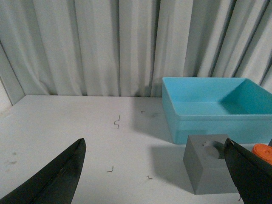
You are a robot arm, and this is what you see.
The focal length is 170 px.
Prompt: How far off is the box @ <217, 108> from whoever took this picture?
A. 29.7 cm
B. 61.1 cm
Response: B

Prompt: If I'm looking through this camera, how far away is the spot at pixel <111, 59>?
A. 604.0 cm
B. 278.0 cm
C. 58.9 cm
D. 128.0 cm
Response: C

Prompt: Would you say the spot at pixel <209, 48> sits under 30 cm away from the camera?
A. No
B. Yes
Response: A

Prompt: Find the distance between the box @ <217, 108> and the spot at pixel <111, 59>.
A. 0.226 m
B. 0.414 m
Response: B

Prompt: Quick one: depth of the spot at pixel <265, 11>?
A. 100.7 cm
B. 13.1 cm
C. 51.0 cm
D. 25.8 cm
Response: C

